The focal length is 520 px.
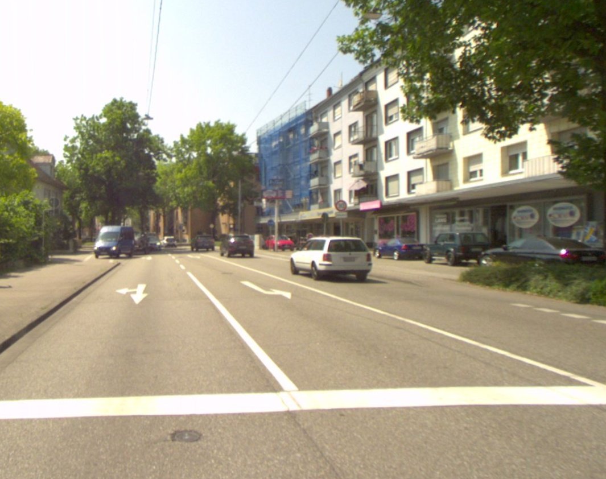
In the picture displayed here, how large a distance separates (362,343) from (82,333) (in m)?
4.64

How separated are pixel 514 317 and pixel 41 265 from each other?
21.4 meters

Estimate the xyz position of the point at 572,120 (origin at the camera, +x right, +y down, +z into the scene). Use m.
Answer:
(5.77, -2.73, 14.05)

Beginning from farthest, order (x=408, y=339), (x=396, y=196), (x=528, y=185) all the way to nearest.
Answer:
1. (x=396, y=196)
2. (x=528, y=185)
3. (x=408, y=339)

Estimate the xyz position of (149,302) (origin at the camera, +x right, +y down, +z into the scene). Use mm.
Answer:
(-3838, 1586, 12430)

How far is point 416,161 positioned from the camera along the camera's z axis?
37320 millimetres

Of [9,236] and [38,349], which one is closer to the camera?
[38,349]

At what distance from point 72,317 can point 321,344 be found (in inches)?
210

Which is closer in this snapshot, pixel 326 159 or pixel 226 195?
pixel 326 159

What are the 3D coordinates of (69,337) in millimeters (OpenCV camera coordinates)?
(-3910, 1647, 7999)

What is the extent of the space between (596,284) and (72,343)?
11532mm

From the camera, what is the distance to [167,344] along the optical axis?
814 centimetres

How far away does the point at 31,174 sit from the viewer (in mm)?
34074

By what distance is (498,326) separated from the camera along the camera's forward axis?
11.1 m

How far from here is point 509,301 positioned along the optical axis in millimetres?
15078

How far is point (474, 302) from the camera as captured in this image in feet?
49.2

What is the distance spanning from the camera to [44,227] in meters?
26.6

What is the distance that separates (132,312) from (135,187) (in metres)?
50.5

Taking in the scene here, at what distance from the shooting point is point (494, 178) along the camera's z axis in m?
31.1

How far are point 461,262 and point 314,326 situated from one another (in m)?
18.2

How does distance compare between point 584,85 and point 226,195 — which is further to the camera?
point 226,195

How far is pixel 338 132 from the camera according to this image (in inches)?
2148

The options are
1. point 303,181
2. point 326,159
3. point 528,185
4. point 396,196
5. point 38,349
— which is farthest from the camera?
point 303,181
